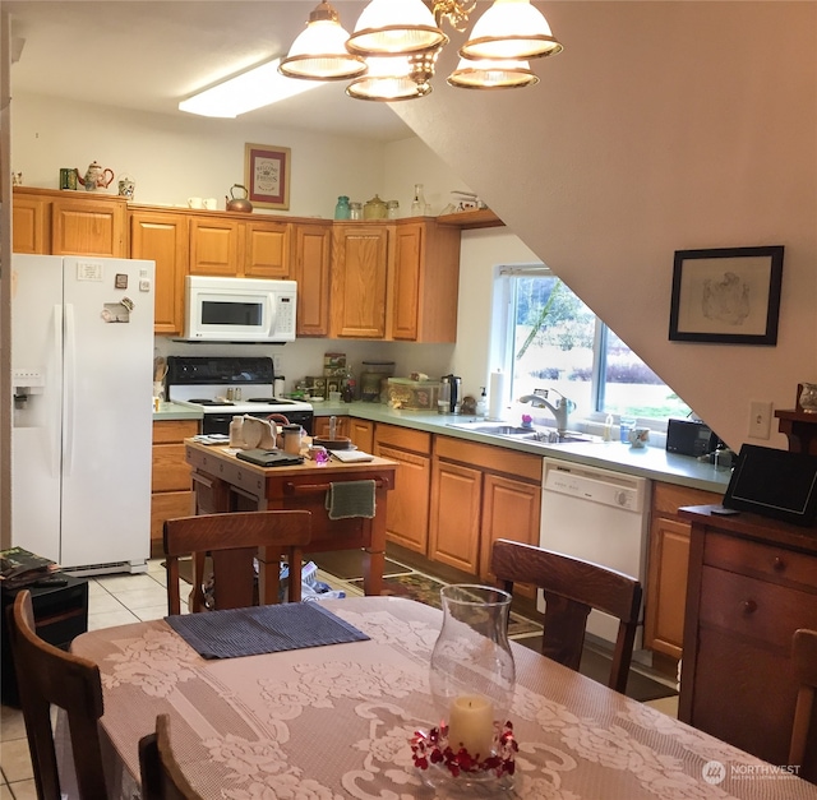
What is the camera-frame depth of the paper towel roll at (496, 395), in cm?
555.5
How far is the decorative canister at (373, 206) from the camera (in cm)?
632.8
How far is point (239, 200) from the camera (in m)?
5.959
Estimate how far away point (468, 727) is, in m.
1.292
